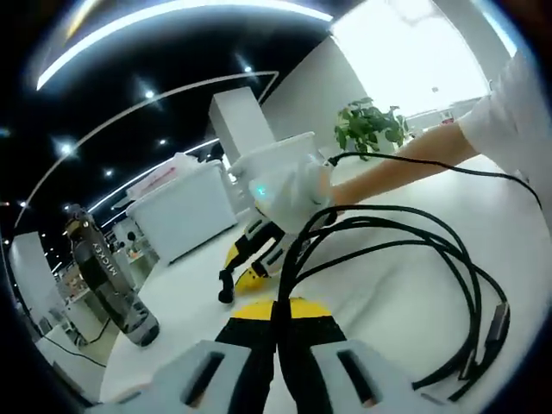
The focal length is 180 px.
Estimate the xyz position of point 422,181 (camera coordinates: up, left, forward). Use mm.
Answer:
(63, -308, 309)

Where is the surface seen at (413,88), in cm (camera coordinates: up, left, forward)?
(152.2, -164.4, 142.8)

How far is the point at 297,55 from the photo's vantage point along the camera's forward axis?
2.522 metres

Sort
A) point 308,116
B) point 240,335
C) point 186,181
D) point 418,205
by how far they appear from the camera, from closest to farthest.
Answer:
point 240,335 < point 418,205 < point 186,181 < point 308,116

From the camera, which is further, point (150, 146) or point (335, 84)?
point (150, 146)

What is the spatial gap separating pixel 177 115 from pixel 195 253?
3.690 m

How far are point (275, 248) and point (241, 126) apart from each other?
3092 millimetres

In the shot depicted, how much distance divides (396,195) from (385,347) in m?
0.308

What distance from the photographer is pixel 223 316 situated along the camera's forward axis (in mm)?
204

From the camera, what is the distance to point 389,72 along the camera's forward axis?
155.5 centimetres

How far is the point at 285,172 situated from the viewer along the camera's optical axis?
17.4cm

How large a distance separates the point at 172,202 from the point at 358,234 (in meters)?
0.624

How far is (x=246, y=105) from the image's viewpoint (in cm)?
289.2

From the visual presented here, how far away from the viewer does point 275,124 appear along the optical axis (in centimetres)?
417.9

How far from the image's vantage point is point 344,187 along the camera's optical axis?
0.883 ft

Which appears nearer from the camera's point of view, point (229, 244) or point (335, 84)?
point (229, 244)

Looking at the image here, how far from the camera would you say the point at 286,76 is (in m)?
3.099
